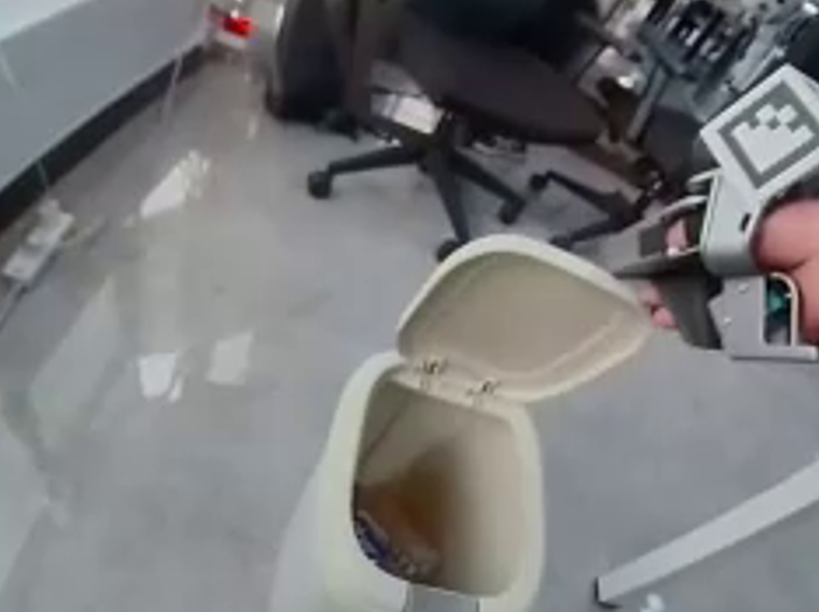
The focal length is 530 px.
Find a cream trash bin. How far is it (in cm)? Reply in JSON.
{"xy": [411, 438], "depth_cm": 63.9}
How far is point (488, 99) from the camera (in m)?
1.013
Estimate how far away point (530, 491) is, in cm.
50.4
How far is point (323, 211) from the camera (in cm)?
126.0
